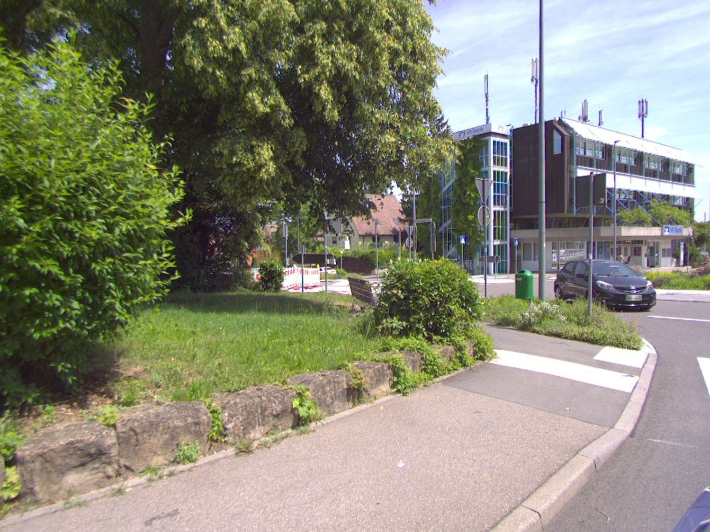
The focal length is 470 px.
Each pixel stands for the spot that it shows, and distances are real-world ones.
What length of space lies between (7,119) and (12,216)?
71cm

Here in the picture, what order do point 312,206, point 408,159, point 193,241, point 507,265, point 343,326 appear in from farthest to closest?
point 507,265 > point 193,241 > point 312,206 > point 408,159 > point 343,326

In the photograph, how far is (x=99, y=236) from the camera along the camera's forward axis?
3.38 m

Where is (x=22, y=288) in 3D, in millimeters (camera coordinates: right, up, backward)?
(-2134, -141, -2964)

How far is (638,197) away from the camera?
5102 cm

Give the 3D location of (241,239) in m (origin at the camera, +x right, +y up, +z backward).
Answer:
(-3.49, 0.77, -14.31)

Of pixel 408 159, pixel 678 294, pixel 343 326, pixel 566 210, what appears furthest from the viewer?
pixel 566 210

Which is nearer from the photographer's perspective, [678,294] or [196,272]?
[196,272]

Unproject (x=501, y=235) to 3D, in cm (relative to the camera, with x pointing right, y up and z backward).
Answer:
(1376, 275, -4448)

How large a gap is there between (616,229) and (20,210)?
42.6 metres

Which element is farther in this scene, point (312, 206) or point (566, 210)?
point (566, 210)

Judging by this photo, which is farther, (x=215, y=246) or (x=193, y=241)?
(x=215, y=246)

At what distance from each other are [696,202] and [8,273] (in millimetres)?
72911

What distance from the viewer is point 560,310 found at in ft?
35.7

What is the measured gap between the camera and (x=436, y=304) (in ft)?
20.4

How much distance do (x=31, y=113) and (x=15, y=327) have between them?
144 cm

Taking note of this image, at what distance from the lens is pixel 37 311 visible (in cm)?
307

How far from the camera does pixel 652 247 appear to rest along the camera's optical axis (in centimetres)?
4524

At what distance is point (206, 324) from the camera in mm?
6072

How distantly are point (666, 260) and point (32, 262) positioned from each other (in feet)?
180

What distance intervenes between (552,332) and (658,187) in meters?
52.1

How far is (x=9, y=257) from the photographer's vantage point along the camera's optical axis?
2852 millimetres

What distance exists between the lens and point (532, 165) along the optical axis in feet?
147
